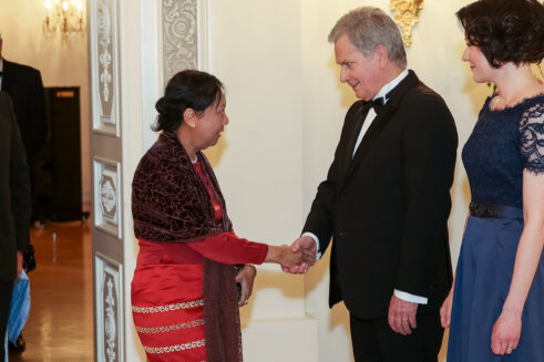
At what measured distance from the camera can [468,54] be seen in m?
3.04

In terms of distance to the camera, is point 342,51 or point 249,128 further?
point 249,128

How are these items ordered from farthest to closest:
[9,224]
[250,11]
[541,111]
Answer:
[250,11]
[9,224]
[541,111]

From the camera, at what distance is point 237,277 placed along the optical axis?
355cm

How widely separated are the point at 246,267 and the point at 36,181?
8848mm

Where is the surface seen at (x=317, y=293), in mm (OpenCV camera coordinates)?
(253, 629, 5439)

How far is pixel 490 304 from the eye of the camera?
3.00 m

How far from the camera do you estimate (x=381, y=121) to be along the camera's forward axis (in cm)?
330

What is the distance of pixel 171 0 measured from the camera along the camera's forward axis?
4794mm

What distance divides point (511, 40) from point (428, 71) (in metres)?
2.50

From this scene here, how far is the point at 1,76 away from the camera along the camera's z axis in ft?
20.8

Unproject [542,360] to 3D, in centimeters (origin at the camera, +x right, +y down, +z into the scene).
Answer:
(81, 54, 293)

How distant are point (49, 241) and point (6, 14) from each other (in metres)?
3.82

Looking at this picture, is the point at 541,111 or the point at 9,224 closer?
the point at 541,111

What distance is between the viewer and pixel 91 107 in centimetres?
499

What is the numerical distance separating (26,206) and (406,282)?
6.02 feet

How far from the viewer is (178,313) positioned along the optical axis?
3305 millimetres

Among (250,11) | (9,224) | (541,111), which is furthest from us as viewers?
(250,11)

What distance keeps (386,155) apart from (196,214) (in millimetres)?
658

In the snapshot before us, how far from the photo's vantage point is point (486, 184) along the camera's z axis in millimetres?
3017

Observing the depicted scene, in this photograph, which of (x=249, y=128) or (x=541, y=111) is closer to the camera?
(x=541, y=111)

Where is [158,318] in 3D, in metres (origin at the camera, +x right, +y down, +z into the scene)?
(-0.38, 0.47, 3.30)

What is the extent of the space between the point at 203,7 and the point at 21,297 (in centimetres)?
165
